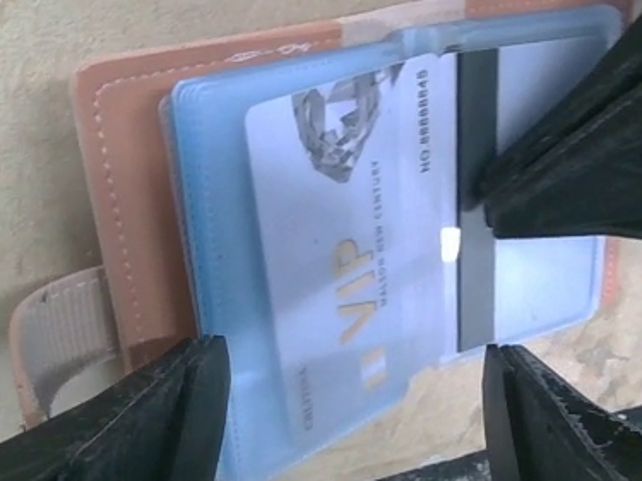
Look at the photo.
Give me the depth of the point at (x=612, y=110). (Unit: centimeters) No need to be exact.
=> It's roughly 16 cm from the lens.
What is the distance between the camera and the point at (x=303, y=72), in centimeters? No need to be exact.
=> That's 15 cm.
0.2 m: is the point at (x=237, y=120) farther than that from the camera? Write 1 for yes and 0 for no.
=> 0
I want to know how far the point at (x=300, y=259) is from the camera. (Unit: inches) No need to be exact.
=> Around 6 in.
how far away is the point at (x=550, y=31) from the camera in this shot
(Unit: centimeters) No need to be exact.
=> 19 cm from the camera.
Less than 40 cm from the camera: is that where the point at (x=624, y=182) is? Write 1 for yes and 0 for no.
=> 1
